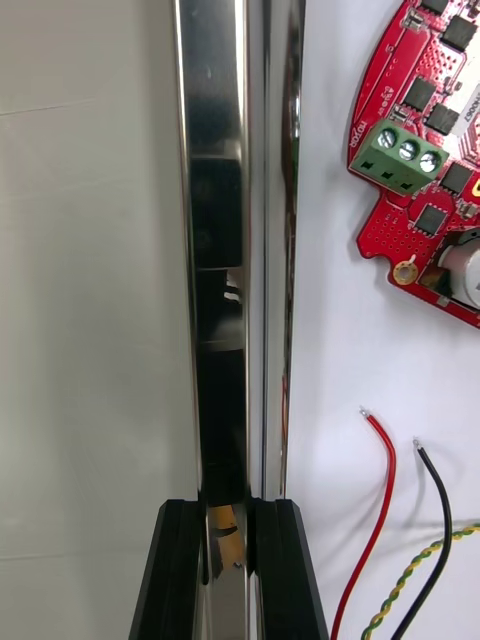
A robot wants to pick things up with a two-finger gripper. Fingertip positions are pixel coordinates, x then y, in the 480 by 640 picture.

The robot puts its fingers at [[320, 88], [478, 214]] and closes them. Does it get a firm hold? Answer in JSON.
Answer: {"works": true}

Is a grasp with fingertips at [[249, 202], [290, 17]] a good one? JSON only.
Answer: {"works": false, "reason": "misses"}

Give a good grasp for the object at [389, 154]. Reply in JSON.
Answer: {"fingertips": [[313, 112], [477, 210]]}

